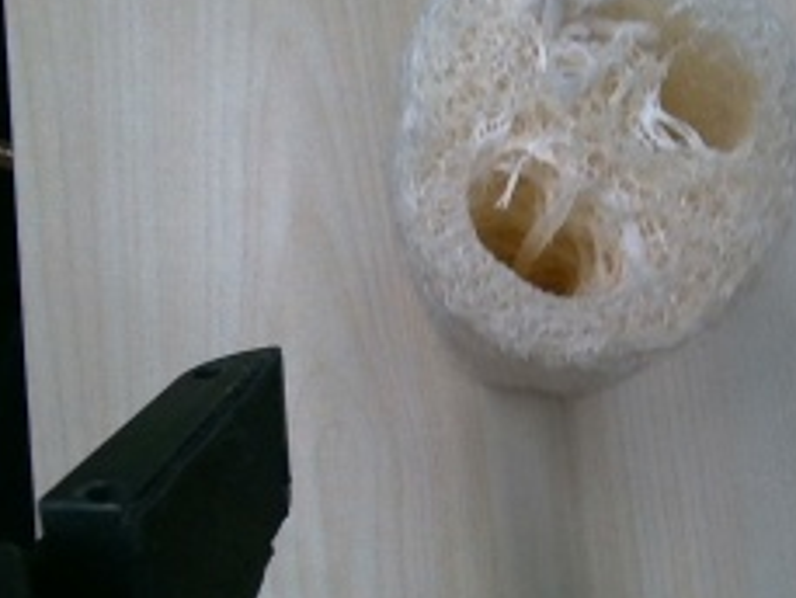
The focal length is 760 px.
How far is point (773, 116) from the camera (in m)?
0.106
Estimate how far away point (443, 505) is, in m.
0.176
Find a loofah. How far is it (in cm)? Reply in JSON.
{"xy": [596, 154], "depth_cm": 10.4}
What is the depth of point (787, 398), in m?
0.179
